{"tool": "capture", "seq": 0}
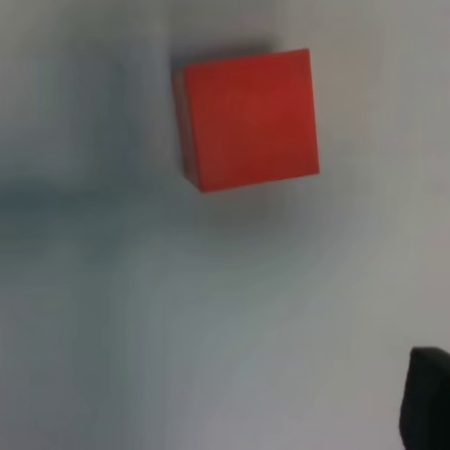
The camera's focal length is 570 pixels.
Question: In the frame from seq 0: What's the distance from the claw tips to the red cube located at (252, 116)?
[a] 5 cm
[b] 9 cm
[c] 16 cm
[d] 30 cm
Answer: [b]

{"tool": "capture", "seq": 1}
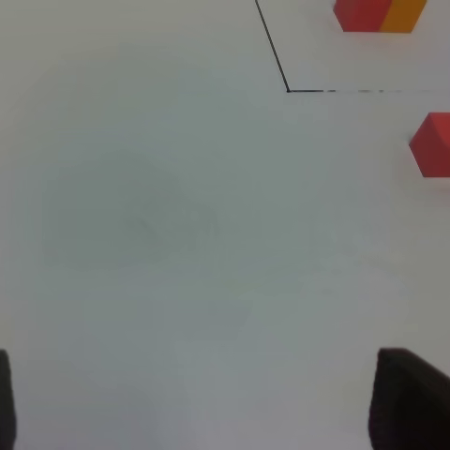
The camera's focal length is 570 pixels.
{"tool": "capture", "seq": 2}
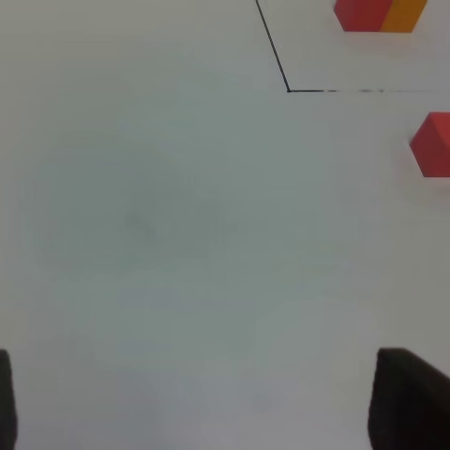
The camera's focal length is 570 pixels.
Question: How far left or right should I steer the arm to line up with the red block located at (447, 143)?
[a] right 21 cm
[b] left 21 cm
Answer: [a]

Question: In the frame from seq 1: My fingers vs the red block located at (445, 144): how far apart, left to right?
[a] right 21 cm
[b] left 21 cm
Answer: [a]

